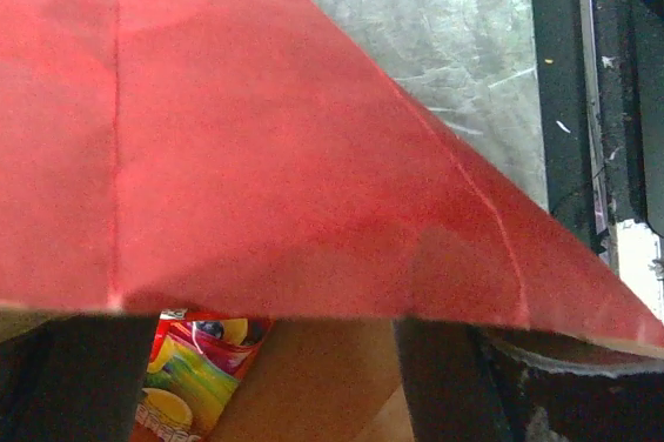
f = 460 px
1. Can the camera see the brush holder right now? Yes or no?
no
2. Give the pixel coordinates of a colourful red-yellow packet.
(195, 372)
